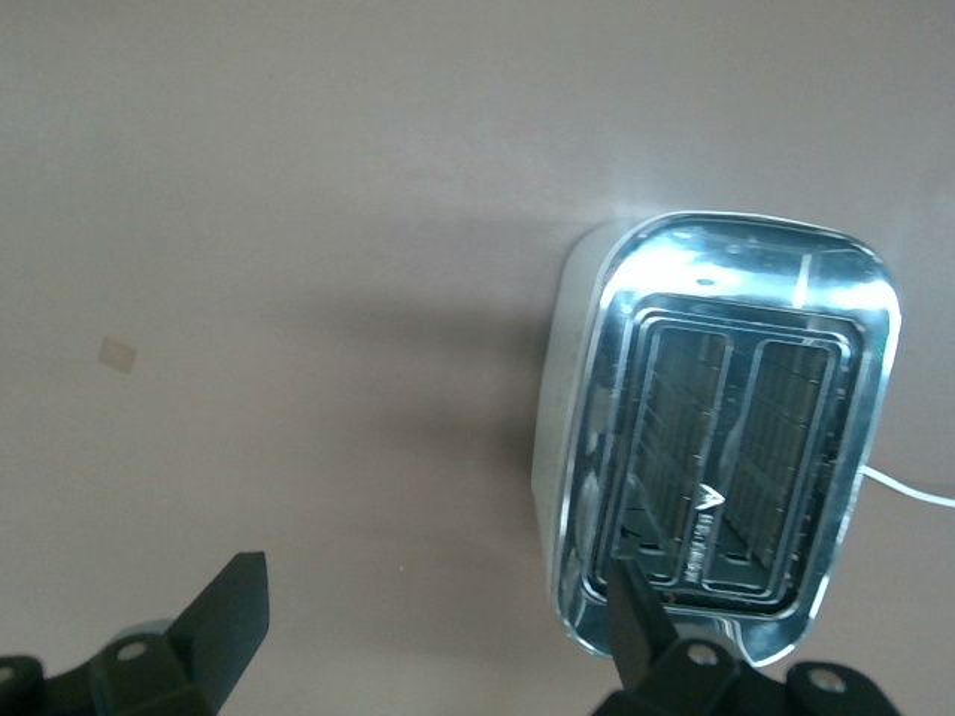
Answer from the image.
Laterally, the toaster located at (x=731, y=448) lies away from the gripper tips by 14 cm right.
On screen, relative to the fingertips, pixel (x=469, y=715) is lower.
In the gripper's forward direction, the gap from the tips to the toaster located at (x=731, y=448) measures 13 cm.
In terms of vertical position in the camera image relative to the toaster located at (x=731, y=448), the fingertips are further down.
